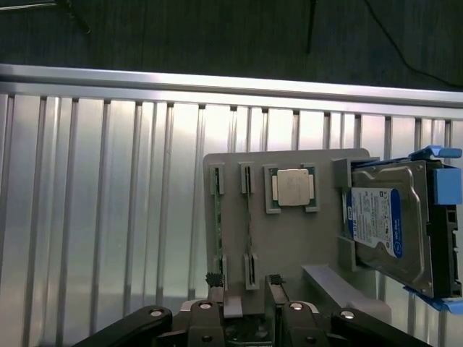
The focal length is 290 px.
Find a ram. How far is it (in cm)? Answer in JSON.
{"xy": [248, 220], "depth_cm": 34.6}
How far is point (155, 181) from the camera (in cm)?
35.1
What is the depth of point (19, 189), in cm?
34.6
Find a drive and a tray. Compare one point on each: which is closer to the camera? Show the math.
Drive: pixel (384, 224), depth ≈ 25.8 cm
Tray: pixel (289, 246), depth ≈ 34.8 cm
Compare the depths: 25.8 < 34.8
Closer to the camera: drive
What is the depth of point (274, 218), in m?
0.348
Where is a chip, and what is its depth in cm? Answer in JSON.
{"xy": [292, 186], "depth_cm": 33.7}
